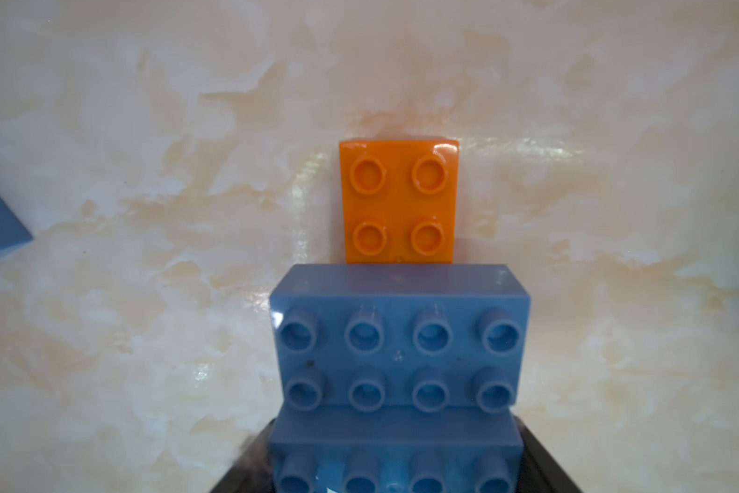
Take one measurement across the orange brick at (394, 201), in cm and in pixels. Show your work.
True size ≈ 3.0 cm
Edge pixels: (343, 201), (455, 201)
Size in pixels = 455 - 343 = 112 px
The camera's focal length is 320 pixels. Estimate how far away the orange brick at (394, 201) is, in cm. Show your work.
Distance from the camera = focal length × true size / size in pixels = 320 × 3.0 / 112 = 8.6 cm
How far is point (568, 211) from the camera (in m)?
0.108
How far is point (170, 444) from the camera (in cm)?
14.5
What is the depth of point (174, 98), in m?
0.098
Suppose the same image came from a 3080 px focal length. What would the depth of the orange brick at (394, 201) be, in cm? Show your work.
Distance from the camera = focal length × true size / size in pixels = 3080 × 3.0 / 112 = 82.5 cm
